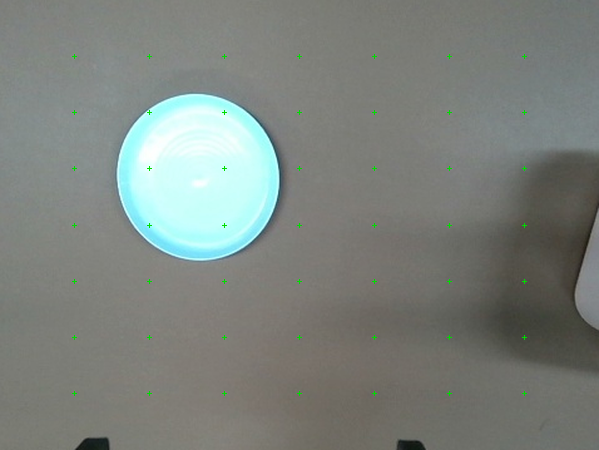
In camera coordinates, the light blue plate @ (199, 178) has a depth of 56 cm.
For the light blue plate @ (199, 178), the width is 19 cm.
